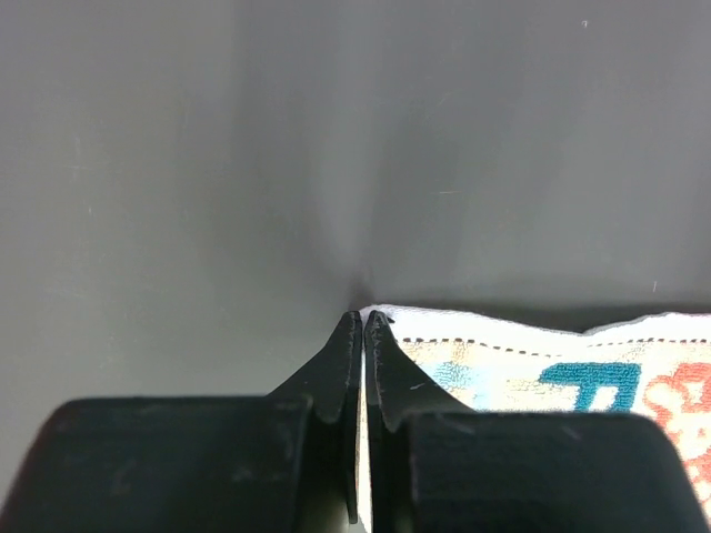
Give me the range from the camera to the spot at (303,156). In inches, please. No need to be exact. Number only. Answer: 5
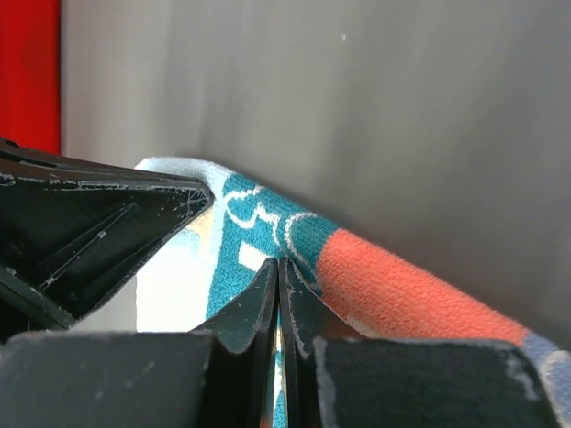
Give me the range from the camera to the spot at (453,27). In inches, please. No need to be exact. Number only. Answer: 4
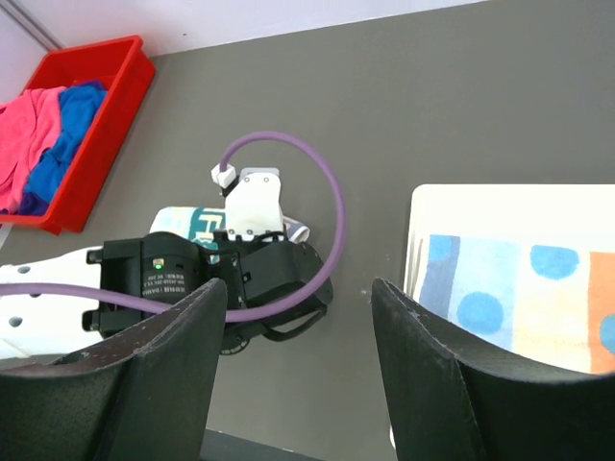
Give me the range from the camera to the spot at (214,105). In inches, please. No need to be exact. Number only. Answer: 28
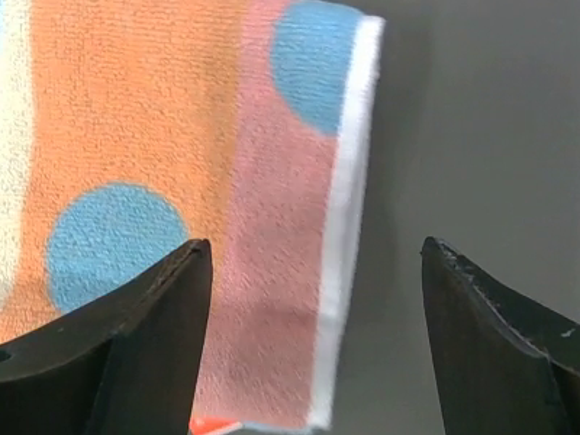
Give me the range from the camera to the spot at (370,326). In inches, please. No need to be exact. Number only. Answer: 7
